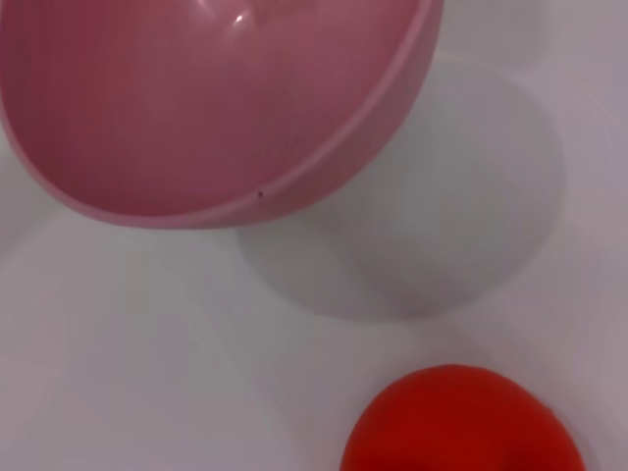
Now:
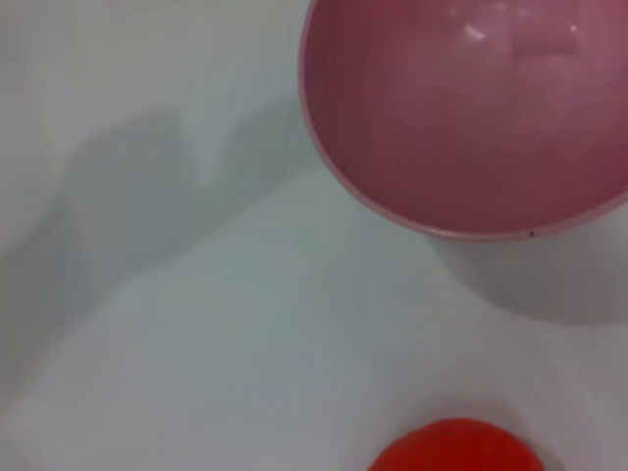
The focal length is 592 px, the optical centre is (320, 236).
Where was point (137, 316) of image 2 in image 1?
out of view
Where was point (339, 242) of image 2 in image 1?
[125, 266]
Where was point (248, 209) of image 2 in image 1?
[20, 246]
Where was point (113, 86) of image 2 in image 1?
out of view
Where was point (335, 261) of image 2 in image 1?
[122, 287]
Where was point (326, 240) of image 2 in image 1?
[111, 266]
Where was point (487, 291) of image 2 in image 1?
[285, 291]
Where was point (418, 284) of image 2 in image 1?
[214, 296]
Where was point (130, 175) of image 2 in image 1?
out of view
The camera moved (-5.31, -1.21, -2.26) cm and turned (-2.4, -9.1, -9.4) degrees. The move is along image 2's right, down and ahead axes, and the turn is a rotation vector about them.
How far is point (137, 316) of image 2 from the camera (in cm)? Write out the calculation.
In image 1: out of view, so can't triangulate
Depth by eye ≈ 30.4 cm
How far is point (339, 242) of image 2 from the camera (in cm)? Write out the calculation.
In image 1: (125, 266)
Lens distortion: small
With the camera's turn undone = (125, 266) rotated by (2.4, 9.1, 9.4) degrees = (224, 217)
Shift in x = 224 - 339 = -115 px
Pixels from centre = 224 - 320 = -96 px
Depth = (focal length · move right - pixels from centre · move ahead) / shift = (592 · (-5.31) - (-96) · (-2.26)) / (-115) = (-3143.52 - 216.96) / (-115) = -3360.48 / (-115) = 29.2 cm
